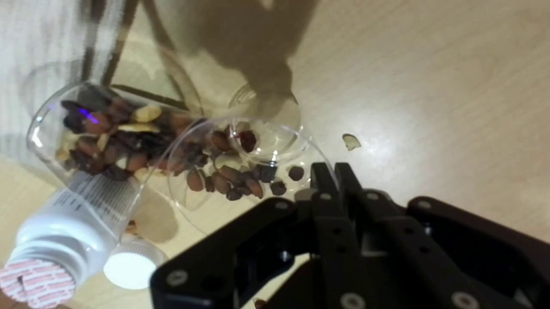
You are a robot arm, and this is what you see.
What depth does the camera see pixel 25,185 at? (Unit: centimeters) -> 23.8
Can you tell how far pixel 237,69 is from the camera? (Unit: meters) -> 0.203
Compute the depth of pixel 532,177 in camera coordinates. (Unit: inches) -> 10.1
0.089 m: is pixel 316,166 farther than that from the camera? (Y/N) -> Y.
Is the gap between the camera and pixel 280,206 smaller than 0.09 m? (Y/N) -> N.
